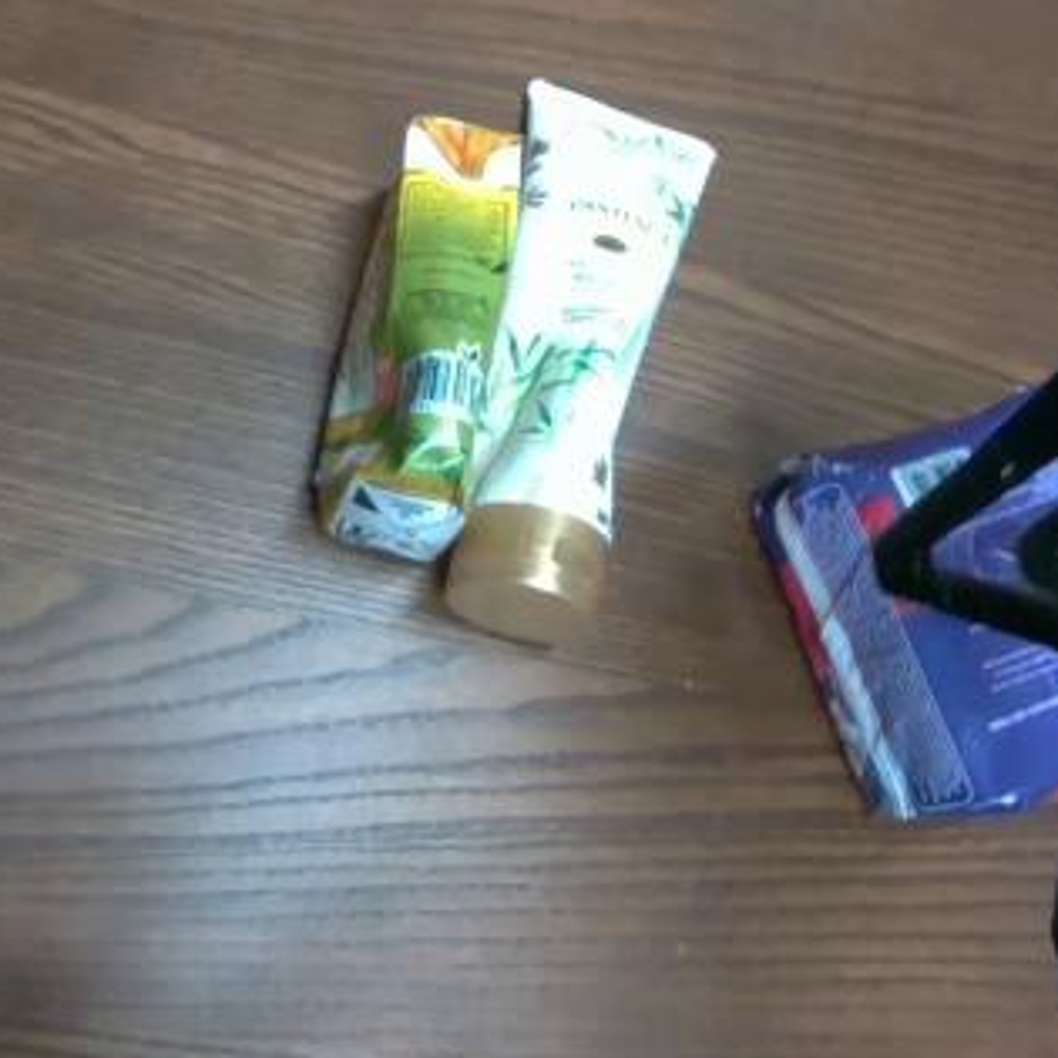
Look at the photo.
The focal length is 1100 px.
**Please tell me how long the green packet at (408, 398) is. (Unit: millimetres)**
approx. 139 mm

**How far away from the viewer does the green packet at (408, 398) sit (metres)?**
approx. 0.311 m

